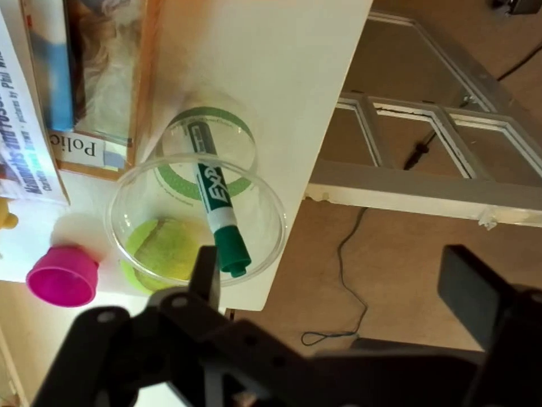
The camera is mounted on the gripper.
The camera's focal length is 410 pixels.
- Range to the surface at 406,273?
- 190.6 centimeters.
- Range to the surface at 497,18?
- 121.9 centimeters.
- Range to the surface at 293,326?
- 218.7 centimeters.
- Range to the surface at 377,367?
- 9.3 centimeters.
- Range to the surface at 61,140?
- 23.6 centimeters.
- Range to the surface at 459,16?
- 121.2 centimeters.
